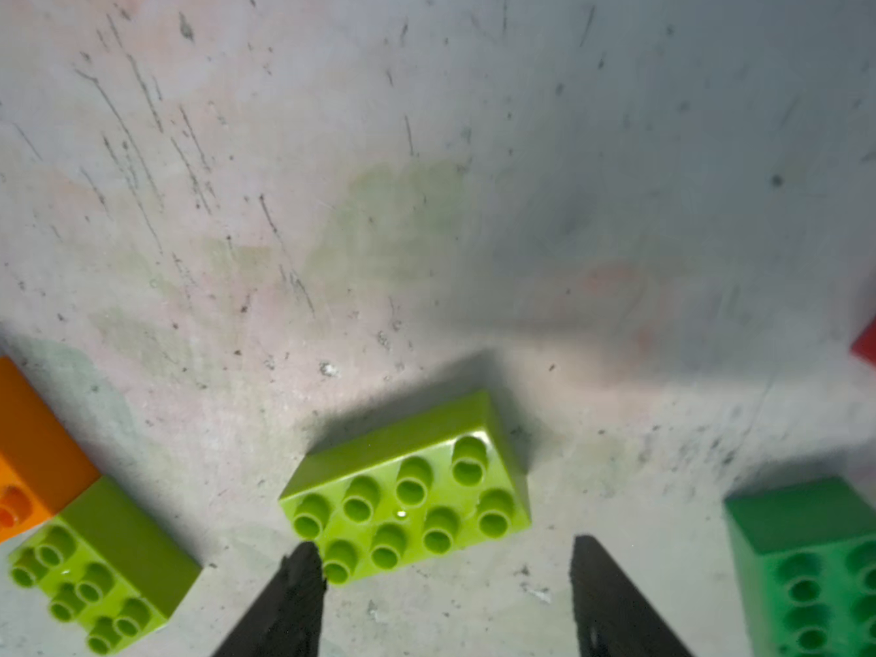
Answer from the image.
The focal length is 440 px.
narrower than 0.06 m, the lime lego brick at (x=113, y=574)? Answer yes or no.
yes
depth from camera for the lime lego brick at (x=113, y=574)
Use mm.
approx. 143 mm
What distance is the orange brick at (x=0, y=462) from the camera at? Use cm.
approx. 13.4 cm
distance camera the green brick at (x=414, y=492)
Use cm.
approx. 11.8 cm
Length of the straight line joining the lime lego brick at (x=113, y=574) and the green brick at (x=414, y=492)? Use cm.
approx. 10.8 cm
